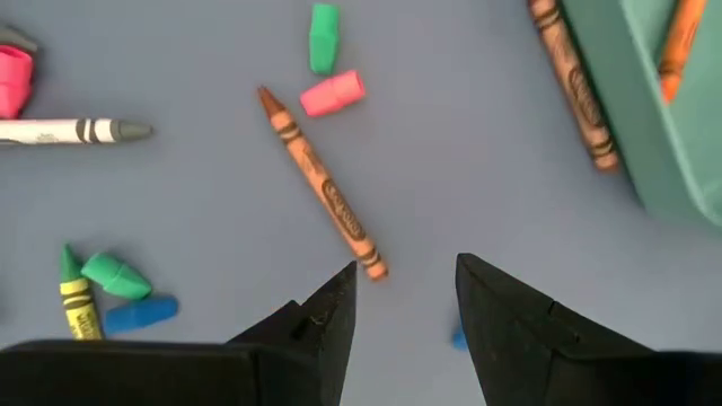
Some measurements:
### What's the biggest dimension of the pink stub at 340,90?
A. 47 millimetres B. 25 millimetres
B. 25 millimetres

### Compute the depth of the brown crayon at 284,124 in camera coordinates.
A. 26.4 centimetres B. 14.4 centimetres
B. 14.4 centimetres

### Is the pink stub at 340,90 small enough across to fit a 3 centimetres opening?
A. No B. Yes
B. Yes

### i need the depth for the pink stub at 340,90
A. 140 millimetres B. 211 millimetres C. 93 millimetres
A. 140 millimetres

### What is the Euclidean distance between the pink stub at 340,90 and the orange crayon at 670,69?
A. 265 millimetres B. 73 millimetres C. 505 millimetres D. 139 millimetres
D. 139 millimetres

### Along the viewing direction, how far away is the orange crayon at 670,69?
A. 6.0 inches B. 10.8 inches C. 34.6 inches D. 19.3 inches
A. 6.0 inches

